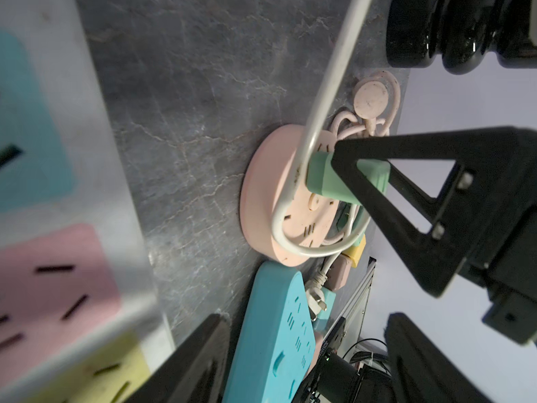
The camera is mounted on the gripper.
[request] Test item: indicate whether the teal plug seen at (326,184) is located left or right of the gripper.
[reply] right
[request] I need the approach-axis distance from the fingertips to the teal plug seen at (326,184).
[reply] 7.2 centimetres
